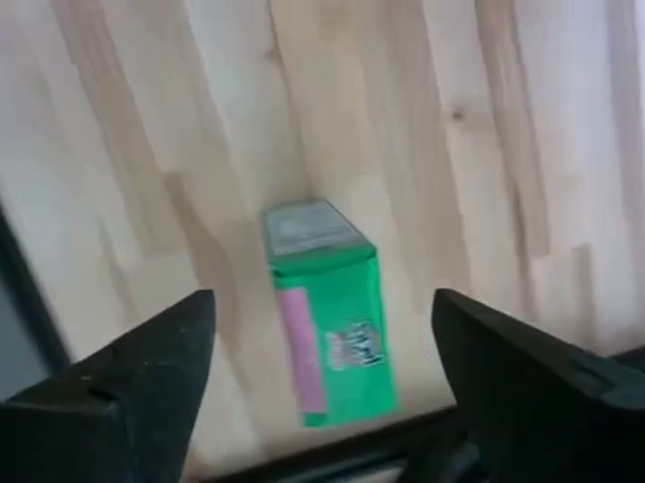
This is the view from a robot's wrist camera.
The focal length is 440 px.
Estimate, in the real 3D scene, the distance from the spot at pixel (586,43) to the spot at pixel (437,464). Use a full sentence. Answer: From the spot at pixel (586,43) to the spot at pixel (437,464) it is 11.4 inches.
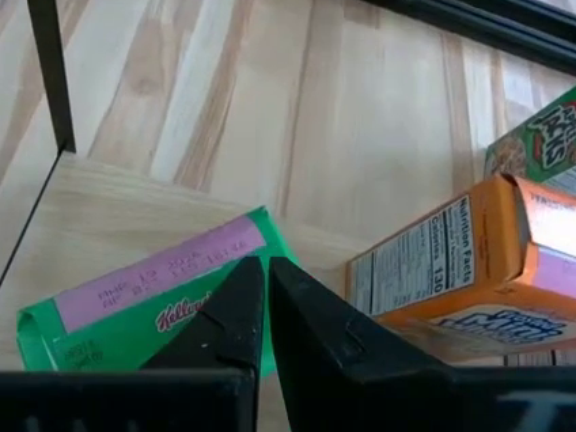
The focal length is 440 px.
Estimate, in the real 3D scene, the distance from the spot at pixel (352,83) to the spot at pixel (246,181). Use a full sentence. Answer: From the spot at pixel (352,83) to the spot at pixel (246,181) it is 5.8 inches.
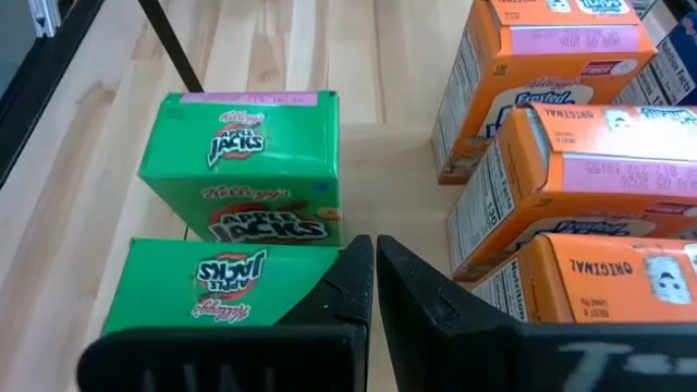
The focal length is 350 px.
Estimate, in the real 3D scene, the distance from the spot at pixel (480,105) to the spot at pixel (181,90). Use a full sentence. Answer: From the spot at pixel (480,105) to the spot at pixel (181,90) it is 12.2 inches.
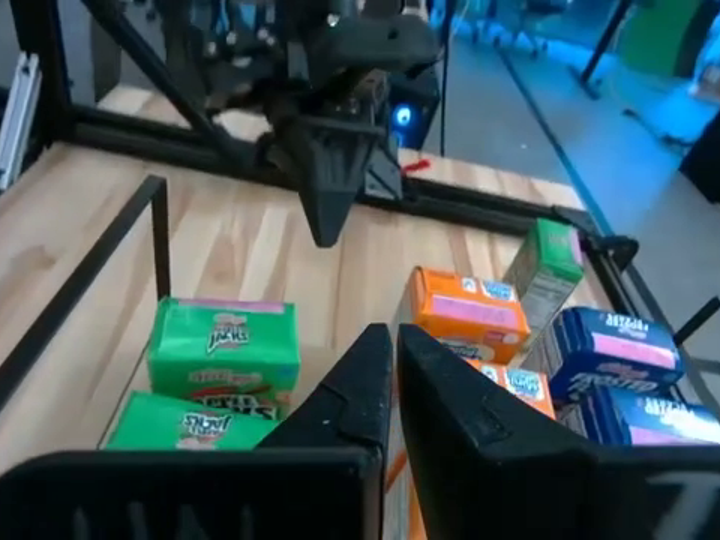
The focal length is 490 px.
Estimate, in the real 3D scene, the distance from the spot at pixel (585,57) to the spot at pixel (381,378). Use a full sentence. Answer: From the spot at pixel (585,57) to the spot at pixel (381,378) it is 201.8 inches.
